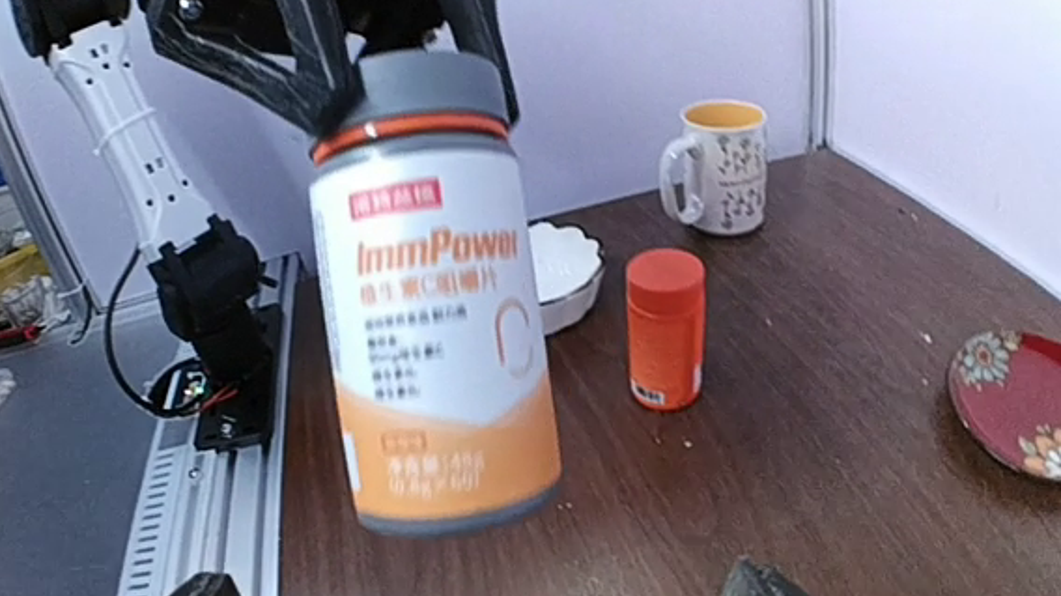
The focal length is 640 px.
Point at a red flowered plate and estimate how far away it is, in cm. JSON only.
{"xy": [1005, 372], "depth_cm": 36.5}
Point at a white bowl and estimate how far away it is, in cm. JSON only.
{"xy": [568, 264], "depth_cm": 55.5}
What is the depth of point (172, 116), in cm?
63.7
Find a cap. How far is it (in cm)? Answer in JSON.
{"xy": [664, 279], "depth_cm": 39.2}
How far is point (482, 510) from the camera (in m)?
0.131
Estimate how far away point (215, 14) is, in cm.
16.1
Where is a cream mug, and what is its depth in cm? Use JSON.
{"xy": [718, 193], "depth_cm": 58.7}
